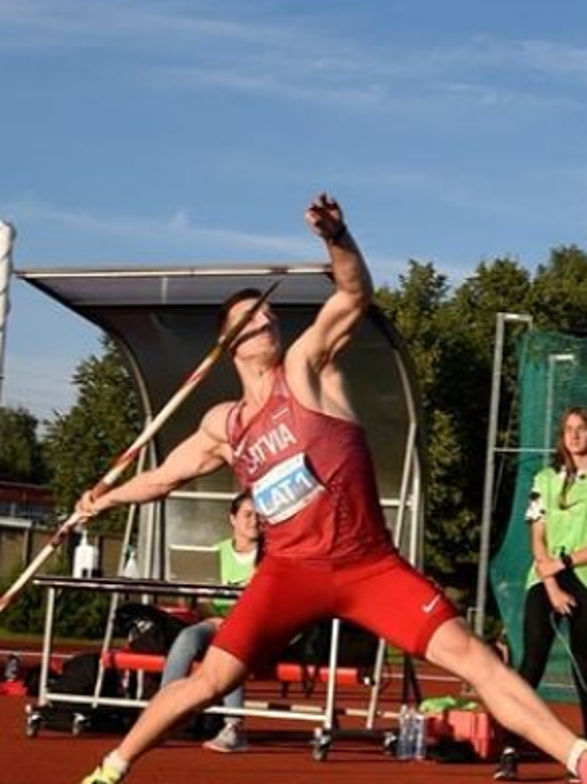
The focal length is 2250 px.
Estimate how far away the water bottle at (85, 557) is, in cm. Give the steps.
Edges: (85, 529), (83, 578)
Real span ≈ 38.4 cm
Span in pixels = √((85 − 83)² + (578 − 529)²) = 49 px
Distance from the camera = focal length × real span / span in pixels = 2250 × 38.4 / 49 = 1763.3 cm
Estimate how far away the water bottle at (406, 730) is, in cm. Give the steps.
Edges: (407, 706), (407, 761)
Real span ≈ 31.0 cm
Span in pixels = 761 − 706 = 55 px
Distance from the camera = focal length × real span / span in pixels = 2250 × 31.0 / 55 = 1268.2 cm
